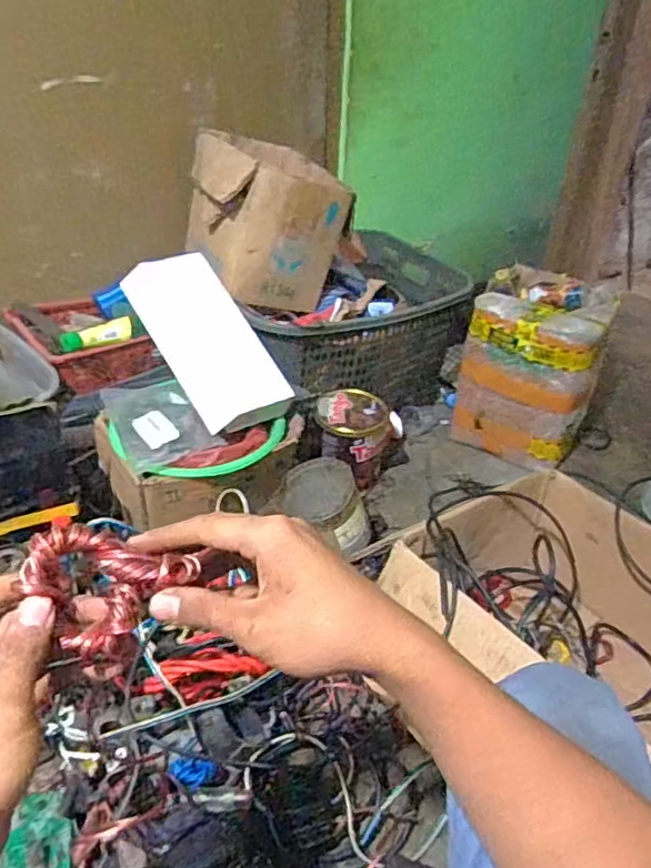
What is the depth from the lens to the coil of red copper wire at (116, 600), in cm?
36.3
